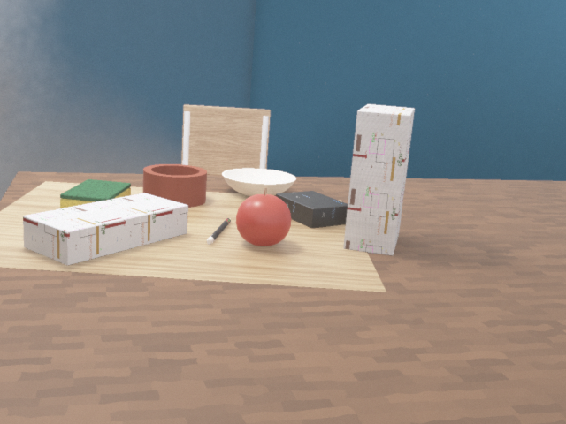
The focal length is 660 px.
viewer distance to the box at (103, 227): 0.75 m
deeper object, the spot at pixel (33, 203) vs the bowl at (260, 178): the bowl at (260, 178)
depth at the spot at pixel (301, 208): 0.95 m
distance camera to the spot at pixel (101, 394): 0.47 m
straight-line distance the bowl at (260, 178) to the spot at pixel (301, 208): 0.23 m
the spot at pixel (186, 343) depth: 0.56 m
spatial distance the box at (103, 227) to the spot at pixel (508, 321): 0.45 m
